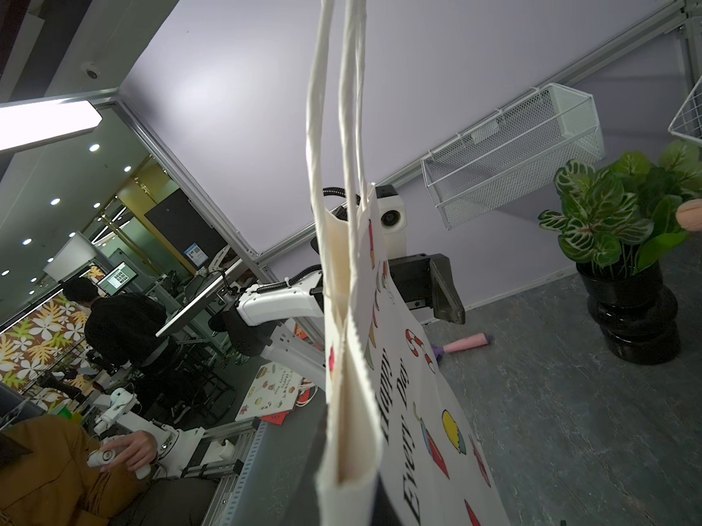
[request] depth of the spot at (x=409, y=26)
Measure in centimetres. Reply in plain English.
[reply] The distance between the lens and the spot at (x=409, y=26) is 55.6 cm.
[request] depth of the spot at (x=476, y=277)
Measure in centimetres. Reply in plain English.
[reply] The distance between the lens and the spot at (x=476, y=277) is 78.2 cm.
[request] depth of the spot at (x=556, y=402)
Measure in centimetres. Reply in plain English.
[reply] The distance between the lens and the spot at (x=556, y=402) is 53.8 cm.
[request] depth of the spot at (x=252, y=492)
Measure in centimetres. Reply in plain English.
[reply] The distance between the lens and the spot at (x=252, y=492) is 6.1 cm.
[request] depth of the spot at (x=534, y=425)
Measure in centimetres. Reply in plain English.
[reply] The distance between the lens and the spot at (x=534, y=425) is 53.1 cm.
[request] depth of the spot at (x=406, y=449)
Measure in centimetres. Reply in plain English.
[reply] The distance between the lens and the spot at (x=406, y=449) is 7.5 cm.
